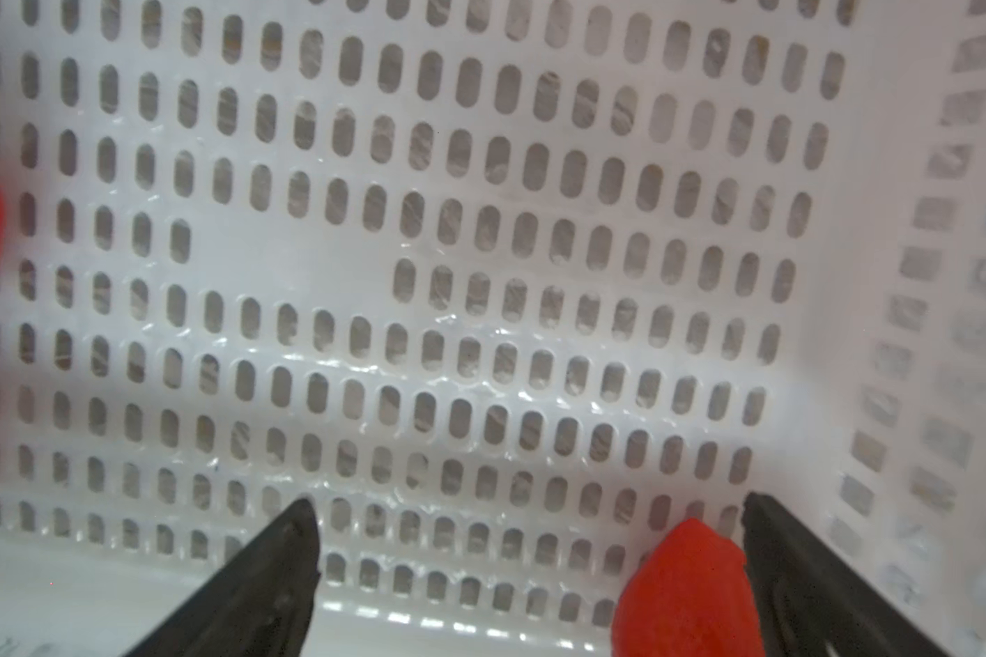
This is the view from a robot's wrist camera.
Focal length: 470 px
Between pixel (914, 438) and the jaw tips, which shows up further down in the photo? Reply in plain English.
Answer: In the photo, the jaw tips appear further down.
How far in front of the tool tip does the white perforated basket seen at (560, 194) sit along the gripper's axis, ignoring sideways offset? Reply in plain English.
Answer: Moving straight along its axis, the tool tip reaches the level of the white perforated basket after 57 mm.
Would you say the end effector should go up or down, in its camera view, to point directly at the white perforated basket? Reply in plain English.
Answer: For pointing at the white perforated basket, the required shift in the wrist image is up.
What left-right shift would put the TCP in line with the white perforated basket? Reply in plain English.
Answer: The lateral shift required before the jaws line up with the white perforated basket is 5 mm to the right.
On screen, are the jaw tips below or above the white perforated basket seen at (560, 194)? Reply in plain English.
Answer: In the image, the jaw tips are below the white perforated basket seen at (560, 194).
